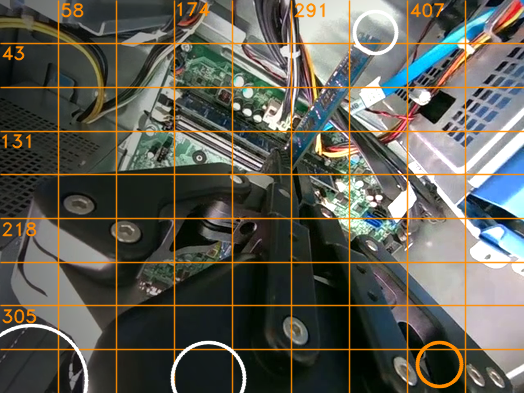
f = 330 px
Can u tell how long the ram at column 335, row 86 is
65 mm
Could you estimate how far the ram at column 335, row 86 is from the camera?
147 mm
